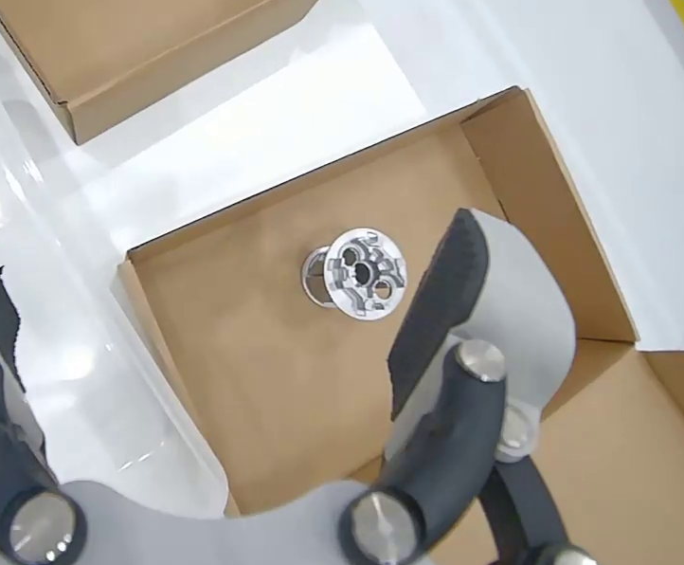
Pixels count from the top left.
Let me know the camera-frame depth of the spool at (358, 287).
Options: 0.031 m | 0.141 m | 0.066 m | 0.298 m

0.298 m

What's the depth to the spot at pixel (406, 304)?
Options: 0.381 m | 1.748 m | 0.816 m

0.381 m

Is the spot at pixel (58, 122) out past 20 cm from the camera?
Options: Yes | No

Yes

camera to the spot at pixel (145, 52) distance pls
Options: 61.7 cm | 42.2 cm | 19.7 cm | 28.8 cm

28.8 cm

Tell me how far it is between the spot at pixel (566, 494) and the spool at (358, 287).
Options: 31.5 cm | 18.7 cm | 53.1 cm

18.7 cm

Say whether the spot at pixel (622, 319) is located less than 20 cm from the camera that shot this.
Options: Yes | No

No

